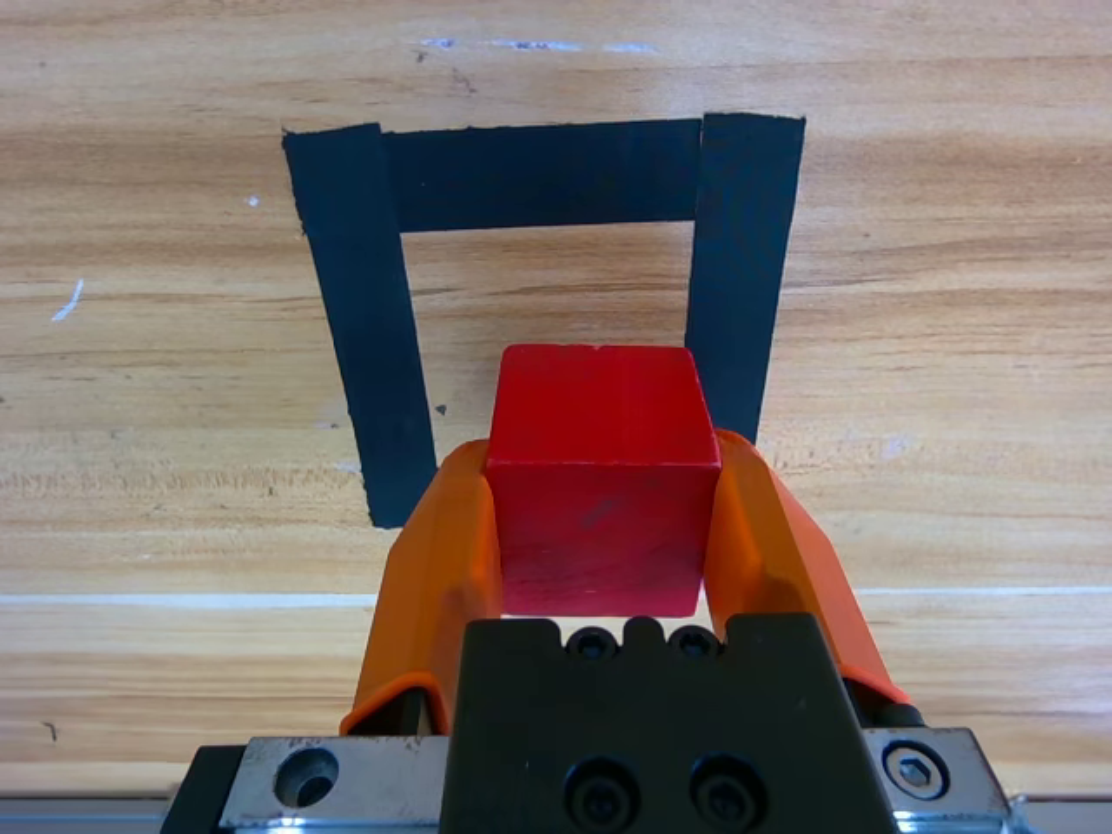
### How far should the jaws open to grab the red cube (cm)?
3.8 cm wide.

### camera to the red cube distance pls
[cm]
Around 11.4 cm.

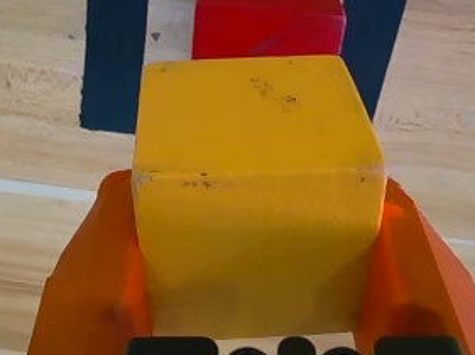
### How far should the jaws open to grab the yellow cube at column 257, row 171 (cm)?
4.2 cm wide.

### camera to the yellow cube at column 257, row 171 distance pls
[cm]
Around 11.1 cm.

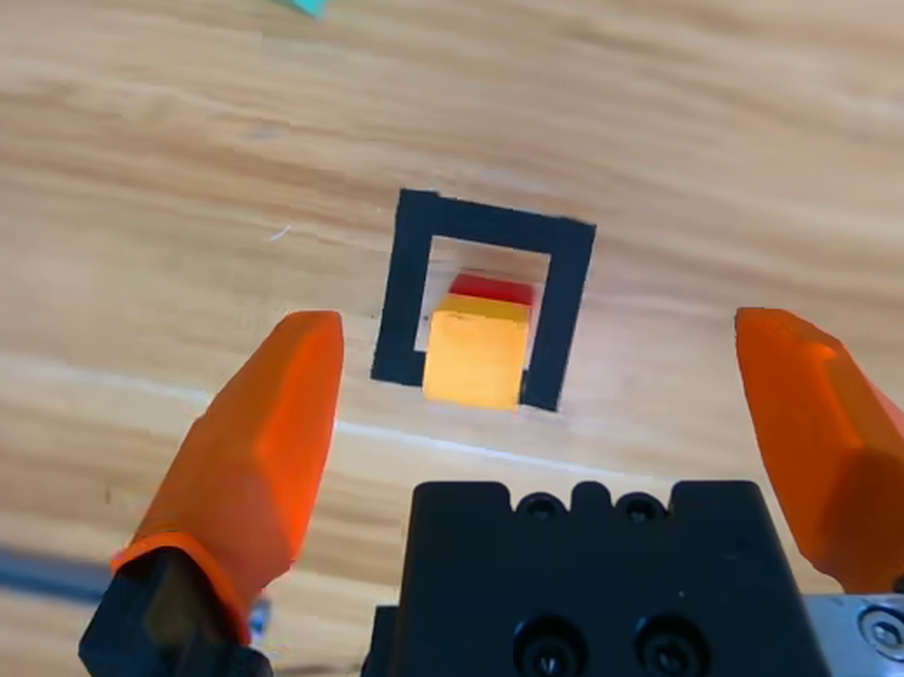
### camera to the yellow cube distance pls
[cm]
Around 28.1 cm.

